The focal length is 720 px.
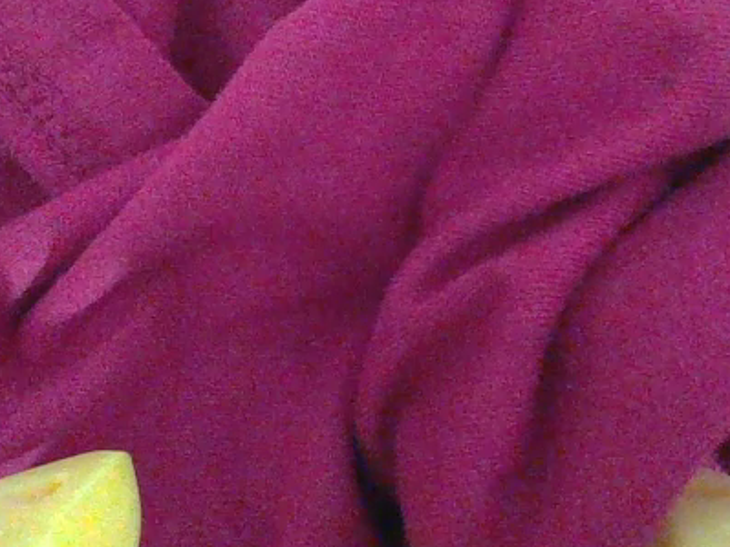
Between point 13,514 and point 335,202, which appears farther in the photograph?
point 335,202

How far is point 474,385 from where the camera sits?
0.087 metres

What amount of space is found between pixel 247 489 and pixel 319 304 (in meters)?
0.028

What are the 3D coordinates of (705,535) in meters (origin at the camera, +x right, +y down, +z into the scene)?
(0.033, 0.025, 0.071)

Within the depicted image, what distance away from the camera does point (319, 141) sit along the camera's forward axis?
3.77 inches

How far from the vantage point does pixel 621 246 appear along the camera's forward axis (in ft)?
0.281

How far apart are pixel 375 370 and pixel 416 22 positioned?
0.046m

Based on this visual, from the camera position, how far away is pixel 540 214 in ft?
0.298

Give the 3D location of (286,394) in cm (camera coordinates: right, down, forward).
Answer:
(-1.1, 1.7, 10.6)

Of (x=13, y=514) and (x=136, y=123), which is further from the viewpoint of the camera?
(x=136, y=123)

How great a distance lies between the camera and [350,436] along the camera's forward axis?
4.01 inches

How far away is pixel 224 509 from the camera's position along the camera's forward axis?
0.101 metres

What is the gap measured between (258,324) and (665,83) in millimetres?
63

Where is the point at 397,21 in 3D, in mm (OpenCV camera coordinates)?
(4, -33, 92)

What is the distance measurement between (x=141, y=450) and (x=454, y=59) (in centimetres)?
6.9

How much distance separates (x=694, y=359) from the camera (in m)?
0.072

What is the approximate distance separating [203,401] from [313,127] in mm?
42

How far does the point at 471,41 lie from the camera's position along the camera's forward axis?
0.095 meters

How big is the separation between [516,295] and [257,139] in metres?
0.039

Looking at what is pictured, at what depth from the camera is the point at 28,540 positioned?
0.069 metres
